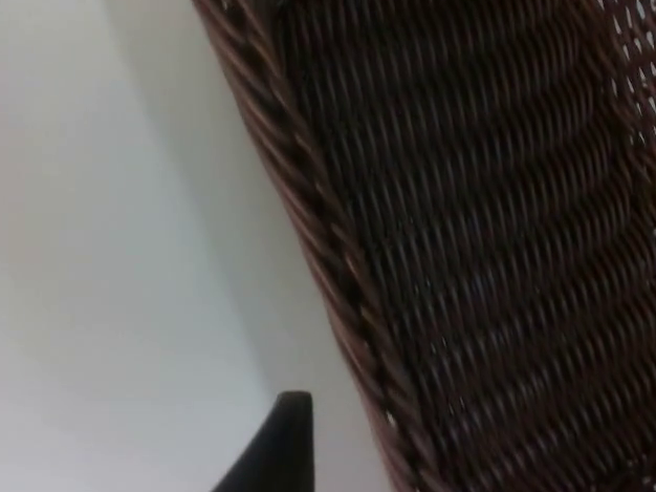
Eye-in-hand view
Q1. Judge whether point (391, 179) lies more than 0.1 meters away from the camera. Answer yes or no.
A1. yes

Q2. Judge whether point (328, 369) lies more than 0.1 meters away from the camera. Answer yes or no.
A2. yes

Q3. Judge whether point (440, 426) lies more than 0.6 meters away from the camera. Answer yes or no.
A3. no

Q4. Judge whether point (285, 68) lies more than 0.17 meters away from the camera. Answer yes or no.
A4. yes

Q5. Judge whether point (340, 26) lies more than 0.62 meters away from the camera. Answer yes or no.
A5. no

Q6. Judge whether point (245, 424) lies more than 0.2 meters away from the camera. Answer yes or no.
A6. yes

